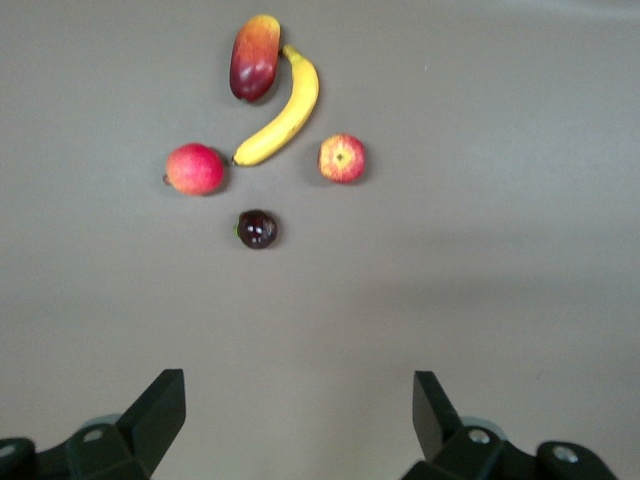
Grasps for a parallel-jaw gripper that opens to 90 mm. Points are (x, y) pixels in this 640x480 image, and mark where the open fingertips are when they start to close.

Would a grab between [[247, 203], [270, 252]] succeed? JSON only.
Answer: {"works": true}

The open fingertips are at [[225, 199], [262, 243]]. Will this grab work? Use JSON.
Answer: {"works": false, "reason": "finger_hits_object"}

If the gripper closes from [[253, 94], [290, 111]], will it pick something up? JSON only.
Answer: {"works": false, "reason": "finger_hits_object"}

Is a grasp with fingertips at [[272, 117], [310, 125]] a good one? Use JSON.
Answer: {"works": true}

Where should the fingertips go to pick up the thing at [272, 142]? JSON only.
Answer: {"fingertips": [[274, 112], [310, 129]]}

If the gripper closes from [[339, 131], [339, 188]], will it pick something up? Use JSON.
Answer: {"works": true}

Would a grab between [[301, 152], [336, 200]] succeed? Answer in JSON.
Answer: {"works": false, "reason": "slips"}

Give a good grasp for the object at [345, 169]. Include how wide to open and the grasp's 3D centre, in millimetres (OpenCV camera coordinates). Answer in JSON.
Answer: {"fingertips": [[313, 160], [370, 160]], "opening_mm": 84, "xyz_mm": [27, -123, 568]}

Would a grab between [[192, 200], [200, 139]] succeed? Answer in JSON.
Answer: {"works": true}

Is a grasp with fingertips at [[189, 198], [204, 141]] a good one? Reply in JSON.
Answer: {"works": true}

